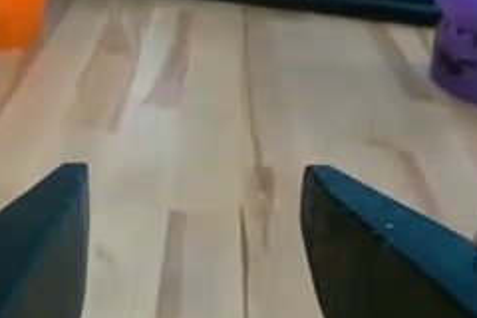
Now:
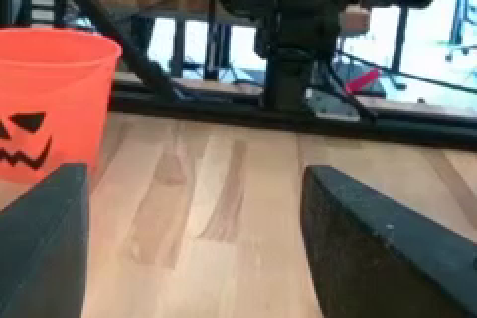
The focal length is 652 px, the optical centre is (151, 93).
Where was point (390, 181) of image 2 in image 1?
[334, 55]
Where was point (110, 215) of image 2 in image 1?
[53, 82]
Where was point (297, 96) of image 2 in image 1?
out of view
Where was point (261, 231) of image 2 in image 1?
[203, 98]
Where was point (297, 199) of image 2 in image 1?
[240, 68]
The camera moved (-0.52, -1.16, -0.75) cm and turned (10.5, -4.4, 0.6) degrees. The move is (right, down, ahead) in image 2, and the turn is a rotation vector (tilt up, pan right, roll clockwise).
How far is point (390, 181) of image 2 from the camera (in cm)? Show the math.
In image 1: (334, 55)
Lens distortion: small
Corrected for the turn = (334, 55) rotated by (-10.5, 4.4, -0.6) degrees = (391, 173)
Shift in y = 173 - 181 = -8 px, too small to triangulate
Estimated depth ≈ 62.6 cm
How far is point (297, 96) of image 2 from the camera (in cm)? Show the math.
In image 1: out of view, so can't triangulate
Estimated depth ≈ 76.2 cm
